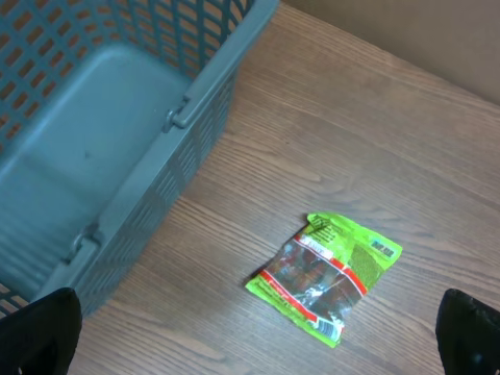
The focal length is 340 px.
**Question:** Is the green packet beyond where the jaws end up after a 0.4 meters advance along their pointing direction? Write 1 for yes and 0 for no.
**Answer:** 0

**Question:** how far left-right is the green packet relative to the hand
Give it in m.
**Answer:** right: 0.099

